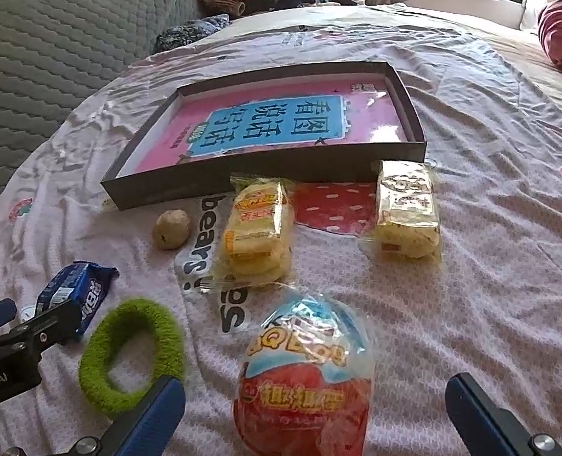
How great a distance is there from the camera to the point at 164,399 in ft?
0.300

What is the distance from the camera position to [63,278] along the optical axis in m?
0.211

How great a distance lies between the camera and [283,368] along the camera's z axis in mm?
95

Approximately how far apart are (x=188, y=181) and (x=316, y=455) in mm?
241

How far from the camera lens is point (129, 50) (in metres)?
0.922

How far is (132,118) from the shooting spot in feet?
1.544

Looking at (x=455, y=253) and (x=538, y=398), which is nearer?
(x=538, y=398)

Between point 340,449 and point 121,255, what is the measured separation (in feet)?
0.748

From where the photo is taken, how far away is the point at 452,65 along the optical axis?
42.0 centimetres

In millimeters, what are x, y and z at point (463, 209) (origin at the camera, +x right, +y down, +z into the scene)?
(131, -18, 202)

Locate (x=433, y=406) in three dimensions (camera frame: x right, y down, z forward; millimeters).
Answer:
(67, 78, 110)

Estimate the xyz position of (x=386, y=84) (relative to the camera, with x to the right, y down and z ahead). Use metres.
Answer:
(0.131, -0.197, 0.369)

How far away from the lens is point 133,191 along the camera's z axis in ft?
0.933

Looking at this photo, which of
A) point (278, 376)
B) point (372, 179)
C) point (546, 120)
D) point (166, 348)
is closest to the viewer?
point (278, 376)

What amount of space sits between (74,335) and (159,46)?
4.077 ft

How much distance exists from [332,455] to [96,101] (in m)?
0.817

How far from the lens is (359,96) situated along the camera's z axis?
0.357 m

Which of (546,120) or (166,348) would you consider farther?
(546,120)

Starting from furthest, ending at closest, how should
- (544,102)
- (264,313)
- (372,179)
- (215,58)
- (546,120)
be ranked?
(215,58) → (544,102) → (546,120) → (372,179) → (264,313)

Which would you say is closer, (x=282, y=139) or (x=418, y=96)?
(x=282, y=139)

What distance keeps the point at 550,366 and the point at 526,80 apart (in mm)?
508

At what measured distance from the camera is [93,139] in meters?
0.465

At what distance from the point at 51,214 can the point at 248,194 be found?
29.0 cm
